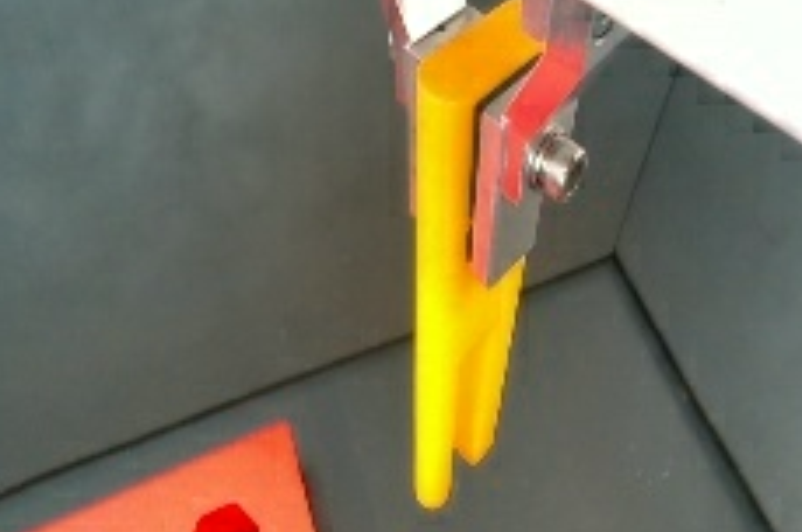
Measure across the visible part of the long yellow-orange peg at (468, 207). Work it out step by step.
Actual span ≈ 15.6 cm
Edges: (450, 493), (480, 21)
Span in pixels = sqrt((480 - 450)^2 + (493 - 21)^2) = 473 px
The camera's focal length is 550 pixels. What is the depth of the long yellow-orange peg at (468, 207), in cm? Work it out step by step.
Depth = focal length * actual span / span in pixels = 550 * 15.6 / 473 = 18.1 cm
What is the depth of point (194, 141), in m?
0.324
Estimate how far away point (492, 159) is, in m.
0.117
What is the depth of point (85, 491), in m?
0.331
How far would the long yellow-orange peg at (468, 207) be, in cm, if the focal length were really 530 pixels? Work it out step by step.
Depth = focal length * actual span / span in pixels = 530 * 15.6 / 473 = 17.5 cm
